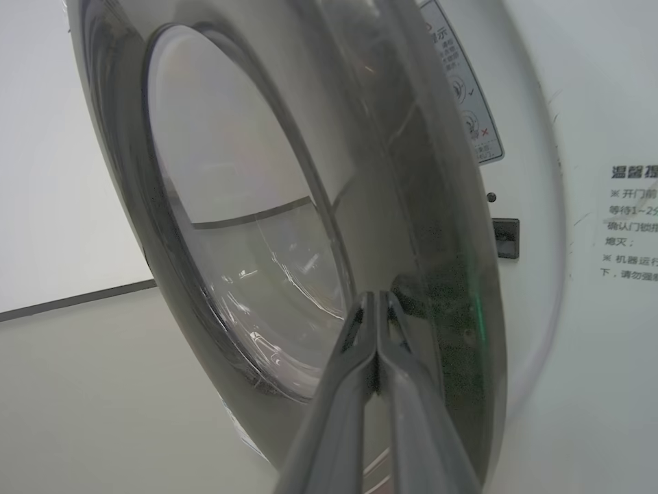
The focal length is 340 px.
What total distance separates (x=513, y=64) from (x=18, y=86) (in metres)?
1.445

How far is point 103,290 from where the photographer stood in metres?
1.313

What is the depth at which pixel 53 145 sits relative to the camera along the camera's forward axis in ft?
3.853

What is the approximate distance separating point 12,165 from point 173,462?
1.073m

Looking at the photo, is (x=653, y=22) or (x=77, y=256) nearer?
(x=653, y=22)

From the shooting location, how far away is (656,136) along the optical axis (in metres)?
0.099

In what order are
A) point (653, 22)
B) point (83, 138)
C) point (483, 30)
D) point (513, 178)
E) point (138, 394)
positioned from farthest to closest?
1. point (83, 138)
2. point (138, 394)
3. point (513, 178)
4. point (483, 30)
5. point (653, 22)

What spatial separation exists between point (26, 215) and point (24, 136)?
0.850 feet

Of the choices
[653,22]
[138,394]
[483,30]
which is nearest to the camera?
[653,22]

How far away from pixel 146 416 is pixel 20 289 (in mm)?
816

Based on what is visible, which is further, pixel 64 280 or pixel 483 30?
pixel 64 280

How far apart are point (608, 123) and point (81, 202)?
145.0 centimetres

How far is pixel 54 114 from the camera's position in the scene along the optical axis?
113.2cm

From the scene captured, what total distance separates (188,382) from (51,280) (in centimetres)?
76.1

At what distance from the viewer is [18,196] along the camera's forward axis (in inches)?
45.82

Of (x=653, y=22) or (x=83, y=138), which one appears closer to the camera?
(x=653, y=22)

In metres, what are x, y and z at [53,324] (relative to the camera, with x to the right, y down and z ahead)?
(-0.925, 0.262, 1.201)

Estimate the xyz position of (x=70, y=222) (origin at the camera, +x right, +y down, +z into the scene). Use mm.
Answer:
(-895, -85, 1243)

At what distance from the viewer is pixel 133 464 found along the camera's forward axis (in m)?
0.712

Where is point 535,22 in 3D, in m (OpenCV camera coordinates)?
(0.075, -0.082, 0.113)

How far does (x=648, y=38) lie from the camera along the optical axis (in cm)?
9.2

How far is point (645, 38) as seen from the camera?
92 millimetres

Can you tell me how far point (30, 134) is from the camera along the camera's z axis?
1.143m
